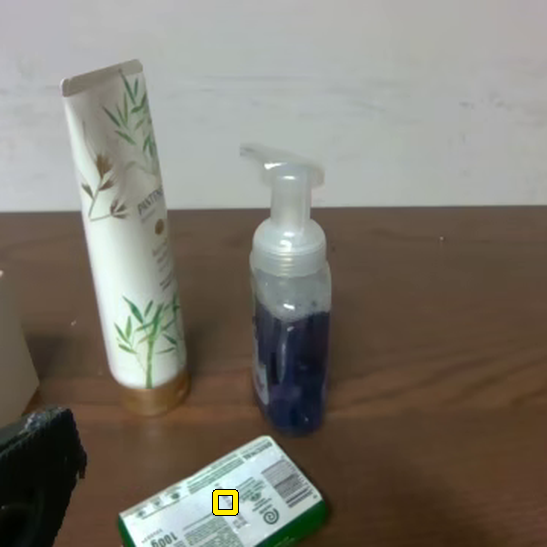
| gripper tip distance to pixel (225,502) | 170 mm |
